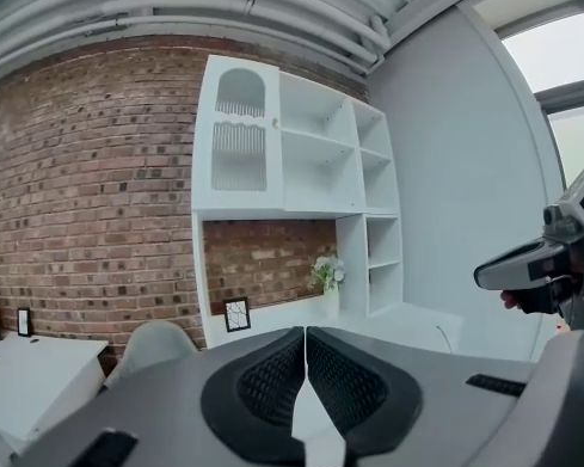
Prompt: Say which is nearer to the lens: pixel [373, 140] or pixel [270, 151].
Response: pixel [270, 151]

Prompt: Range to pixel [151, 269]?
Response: 67.2 cm

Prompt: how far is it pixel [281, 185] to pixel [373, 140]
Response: 79.7 cm

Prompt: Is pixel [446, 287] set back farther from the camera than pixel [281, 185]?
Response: yes

